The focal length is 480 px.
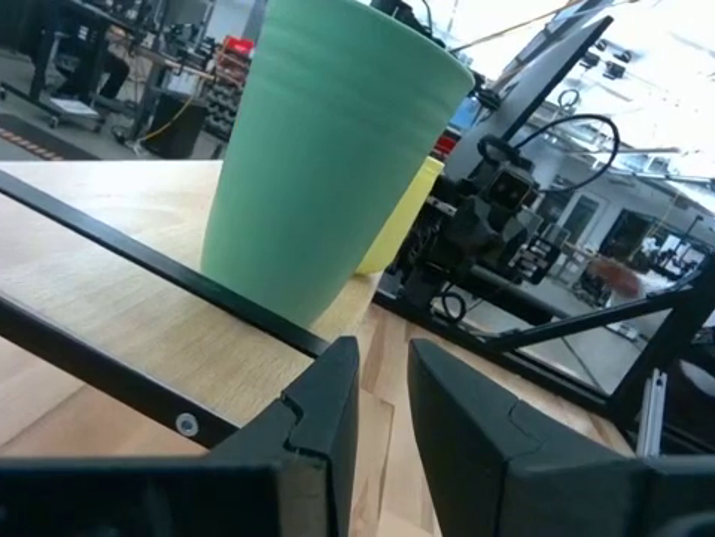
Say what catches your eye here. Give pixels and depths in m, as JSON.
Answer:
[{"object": "green cup", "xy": [323, 149], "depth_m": 0.176}]

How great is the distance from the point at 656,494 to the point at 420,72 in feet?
0.505

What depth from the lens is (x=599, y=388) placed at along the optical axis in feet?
2.854

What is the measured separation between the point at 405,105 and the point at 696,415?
87.5cm

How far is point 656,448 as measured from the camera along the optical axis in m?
0.700

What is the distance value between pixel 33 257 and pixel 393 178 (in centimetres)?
13.8

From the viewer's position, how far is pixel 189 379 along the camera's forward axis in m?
0.153

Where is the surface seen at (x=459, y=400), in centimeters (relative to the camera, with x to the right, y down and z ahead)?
(1.6, 2.0, 7.4)

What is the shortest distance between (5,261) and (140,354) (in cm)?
6.2

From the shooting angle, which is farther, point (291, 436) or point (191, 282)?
point (191, 282)

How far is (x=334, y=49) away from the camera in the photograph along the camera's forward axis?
0.524 feet

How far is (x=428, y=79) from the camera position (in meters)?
0.168

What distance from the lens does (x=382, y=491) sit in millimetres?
380

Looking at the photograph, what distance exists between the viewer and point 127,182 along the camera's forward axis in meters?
0.312

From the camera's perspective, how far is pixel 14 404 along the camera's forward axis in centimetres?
30.6

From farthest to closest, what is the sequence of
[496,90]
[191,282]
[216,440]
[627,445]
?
[496,90] → [627,445] → [191,282] → [216,440]

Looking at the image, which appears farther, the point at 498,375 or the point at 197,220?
the point at 498,375

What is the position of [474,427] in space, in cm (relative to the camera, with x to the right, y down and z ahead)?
(1.6, 2.2, 6.7)
